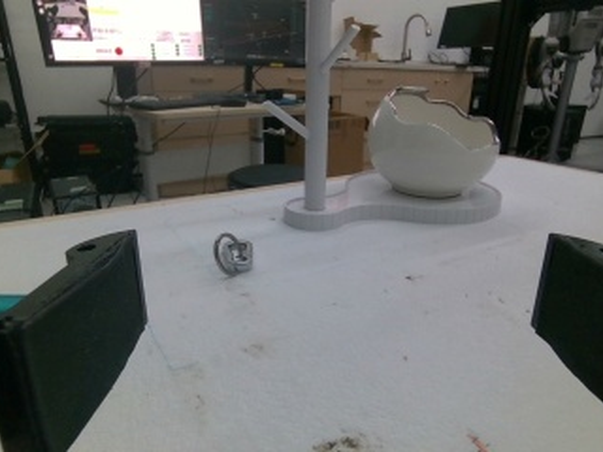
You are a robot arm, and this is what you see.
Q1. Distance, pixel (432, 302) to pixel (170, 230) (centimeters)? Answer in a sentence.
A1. Pixel (432, 302) and pixel (170, 230) sit about 22.8 cm from each other.

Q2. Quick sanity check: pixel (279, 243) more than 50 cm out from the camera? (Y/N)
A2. N

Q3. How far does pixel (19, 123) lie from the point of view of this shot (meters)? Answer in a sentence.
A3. From the viewpoint of this photo, pixel (19, 123) is 2.208 m away.

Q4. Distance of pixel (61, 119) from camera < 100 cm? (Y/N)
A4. N

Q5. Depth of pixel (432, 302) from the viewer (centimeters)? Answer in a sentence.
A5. The camera is separated from pixel (432, 302) by 25.9 cm.

